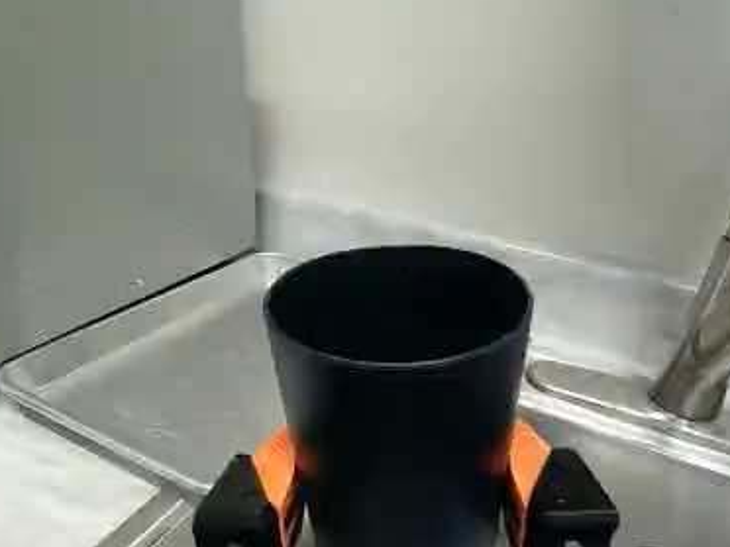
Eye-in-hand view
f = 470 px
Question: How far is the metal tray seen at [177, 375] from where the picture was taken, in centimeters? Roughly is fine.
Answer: The depth is 41 centimeters.

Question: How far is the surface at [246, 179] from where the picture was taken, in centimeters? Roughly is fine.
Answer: The depth is 56 centimeters.

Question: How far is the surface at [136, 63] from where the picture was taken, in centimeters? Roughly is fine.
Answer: The depth is 41 centimeters.

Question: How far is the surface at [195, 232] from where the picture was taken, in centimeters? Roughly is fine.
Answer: The depth is 50 centimeters.

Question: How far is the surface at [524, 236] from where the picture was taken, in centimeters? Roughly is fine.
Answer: The depth is 51 centimeters.

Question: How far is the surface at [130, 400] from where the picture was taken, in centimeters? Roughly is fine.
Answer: The depth is 37 centimeters.

